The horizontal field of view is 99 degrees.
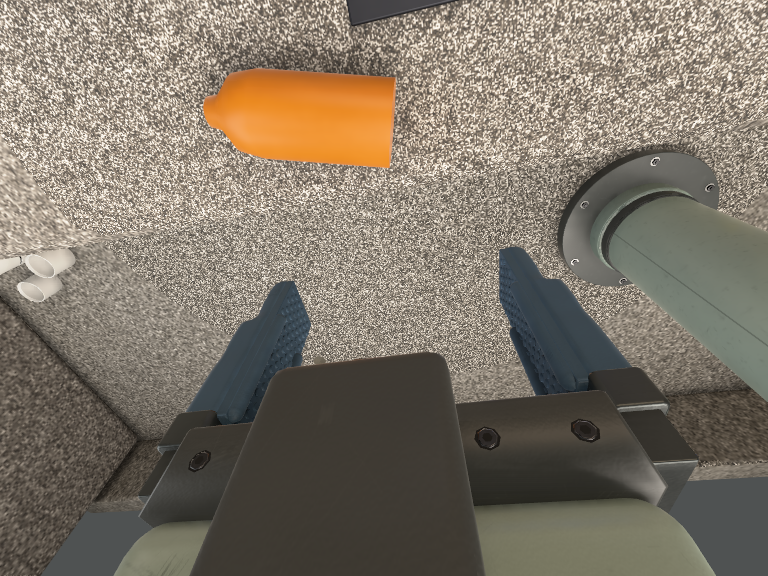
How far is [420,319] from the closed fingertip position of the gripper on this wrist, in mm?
1277

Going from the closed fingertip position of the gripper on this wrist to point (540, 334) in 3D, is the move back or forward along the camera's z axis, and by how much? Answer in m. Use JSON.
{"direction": "back", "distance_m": 0.060}

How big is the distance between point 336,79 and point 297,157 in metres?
0.067

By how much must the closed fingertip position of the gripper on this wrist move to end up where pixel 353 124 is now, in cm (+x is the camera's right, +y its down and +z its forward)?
(-2.9, -12.4, 9.0)

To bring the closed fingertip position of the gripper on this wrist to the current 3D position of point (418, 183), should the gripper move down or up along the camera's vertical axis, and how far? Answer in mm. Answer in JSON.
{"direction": "up", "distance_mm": 110}

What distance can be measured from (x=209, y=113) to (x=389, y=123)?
5.92 inches

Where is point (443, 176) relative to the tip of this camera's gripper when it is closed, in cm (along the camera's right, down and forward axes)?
(5.4, -11.5, 17.8)

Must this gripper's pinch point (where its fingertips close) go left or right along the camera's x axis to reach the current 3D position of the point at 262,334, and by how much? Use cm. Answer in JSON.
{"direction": "left", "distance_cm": 5.2}

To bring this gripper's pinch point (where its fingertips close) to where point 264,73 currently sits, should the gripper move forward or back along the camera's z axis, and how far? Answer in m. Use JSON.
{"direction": "forward", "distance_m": 0.092}

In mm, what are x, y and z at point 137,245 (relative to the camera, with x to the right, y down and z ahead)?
(-954, -165, 1270)

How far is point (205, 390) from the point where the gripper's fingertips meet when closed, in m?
0.089

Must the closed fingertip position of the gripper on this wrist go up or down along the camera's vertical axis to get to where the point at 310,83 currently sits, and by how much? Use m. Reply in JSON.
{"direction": "up", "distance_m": 0.154}

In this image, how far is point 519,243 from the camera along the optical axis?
121.0 cm

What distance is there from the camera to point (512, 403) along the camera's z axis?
0.068 m

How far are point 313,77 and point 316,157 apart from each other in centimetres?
5.7

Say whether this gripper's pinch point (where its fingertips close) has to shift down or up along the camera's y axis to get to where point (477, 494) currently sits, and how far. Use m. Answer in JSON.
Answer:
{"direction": "down", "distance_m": 0.034}

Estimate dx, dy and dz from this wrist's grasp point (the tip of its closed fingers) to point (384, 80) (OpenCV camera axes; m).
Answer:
(-0.006, -0.159, 0.092)

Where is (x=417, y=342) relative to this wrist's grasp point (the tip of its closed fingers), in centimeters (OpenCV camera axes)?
(14.6, 24.7, 133.3)

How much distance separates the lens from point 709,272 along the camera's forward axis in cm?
73.1

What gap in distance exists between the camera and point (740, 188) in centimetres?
107.6
